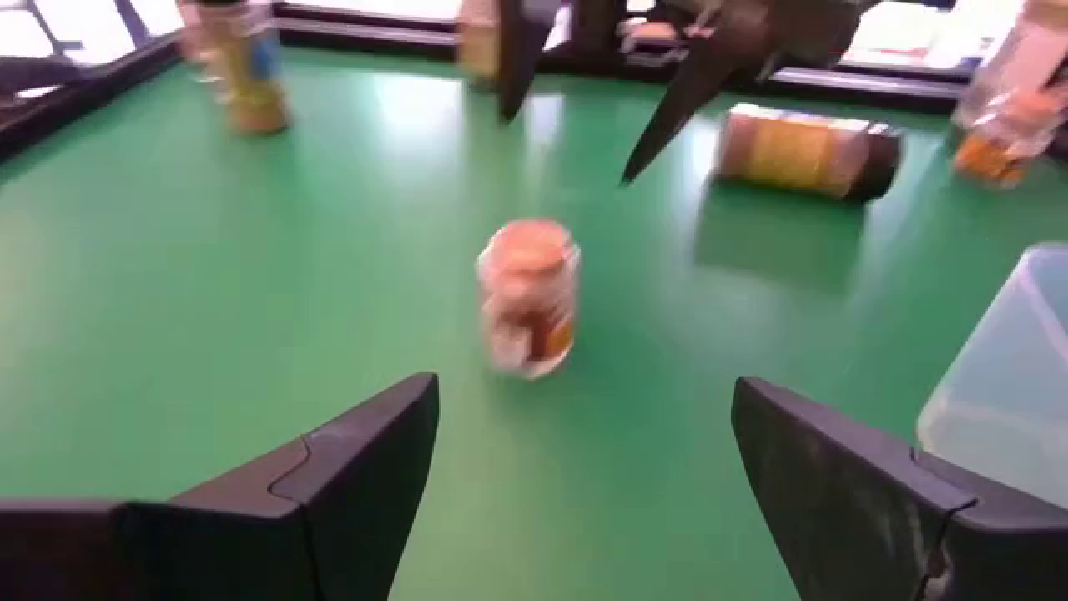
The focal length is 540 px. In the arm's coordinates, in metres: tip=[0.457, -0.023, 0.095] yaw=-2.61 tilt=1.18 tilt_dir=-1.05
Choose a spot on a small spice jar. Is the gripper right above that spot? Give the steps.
Small spice jar: pixel (528, 259)
Where the gripper would land: (560, 588)
Offset right in the image ≈ -0.013 m
Offset up in the image ≈ 0.091 m
Image right, in the arm's axes = (cos(yaw), sin(yaw)) = (cos(-2.61), sin(-2.61)) = (-0.862, -0.507)
Image up, in the arm's axes = (-sin(yaw), cos(yaw)) = (0.507, -0.862)
Move = offset right × image right + offset up × image up = -0.013 × (-0.862, -0.507) + 0.091 × (0.507, -0.862) = (0.057, -0.072) m
Target = tip + move = (0.457, -0.023) + (0.057, -0.072) = (0.514, -0.095) m
Distance to move = √(0.057² + (-0.072)²) = 0.092 m
Lined up (within 0.02 m)? 0.092 ≥ 0.02, so no
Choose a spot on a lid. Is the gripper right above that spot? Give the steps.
Lid: pixel (876, 174)
Where the gripper would land: (560, 588)
Offset right in the image ≈ 0.196 m
Offset up in the image ≈ 0.227 m
Image right, in the arm's axes = (cos(yaw), sin(yaw)) = (cos(-2.61), sin(-2.61)) = (-0.862, -0.507)
Image up, in the arm's axes = (-sin(yaw), cos(yaw)) = (0.507, -0.862)
Move = offset right × image right + offset up × image up = 0.196 × (-0.862, -0.507) + 0.227 × (0.507, -0.862) = (-0.054, -0.295) m
Target = tip + move = (0.457, -0.023) + (-0.054, -0.295) = (0.403, -0.318) m
Distance to move = √((-0.054)² + (-0.295)²) = 0.300 m
Lined up (within 0.02 m)? 0.300 ≥ 0.02, so no
